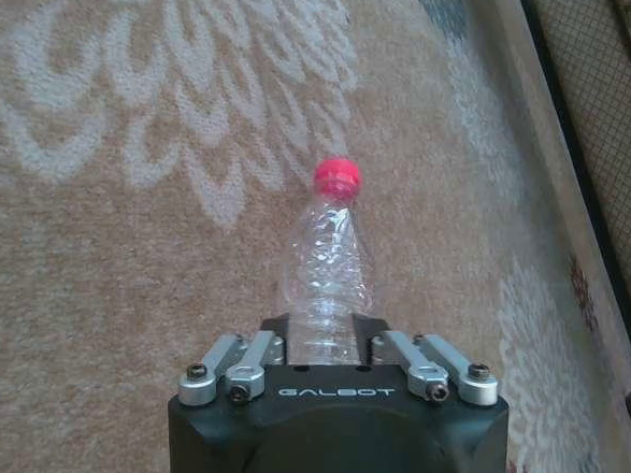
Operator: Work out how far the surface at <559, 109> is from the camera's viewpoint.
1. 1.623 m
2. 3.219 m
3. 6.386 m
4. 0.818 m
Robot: 1. 1.623 m
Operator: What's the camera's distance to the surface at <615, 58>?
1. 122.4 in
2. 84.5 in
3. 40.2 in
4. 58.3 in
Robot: 4. 58.3 in
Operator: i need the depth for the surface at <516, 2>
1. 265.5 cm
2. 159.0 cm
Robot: 2. 159.0 cm
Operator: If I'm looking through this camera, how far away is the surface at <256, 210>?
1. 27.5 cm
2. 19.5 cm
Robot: 1. 27.5 cm
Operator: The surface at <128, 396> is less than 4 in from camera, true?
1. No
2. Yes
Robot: 1. No
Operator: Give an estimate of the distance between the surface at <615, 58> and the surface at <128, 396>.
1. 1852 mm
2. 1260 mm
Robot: 1. 1852 mm
